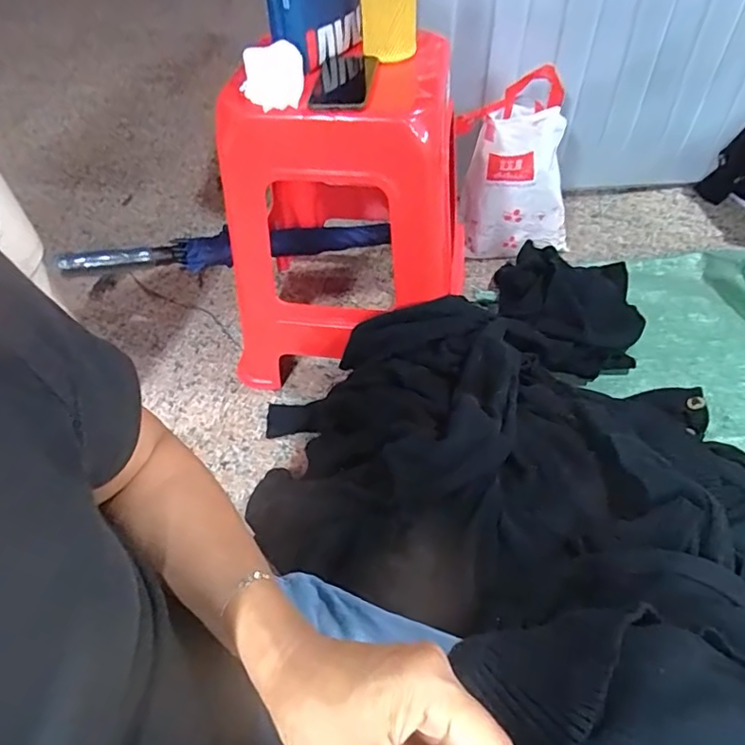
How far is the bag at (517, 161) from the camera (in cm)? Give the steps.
Opposite edges: (545, 64), (560, 251)
Actual size: about 41.1 cm
Size in pixels = sqrt((560 - 545)^2 + (251 - 64)^2) = 188 px
Focal length: about 540 px
Depth = focal length * actual size / size in pixels = 540 * 41.1 / 188 = 118.1 cm
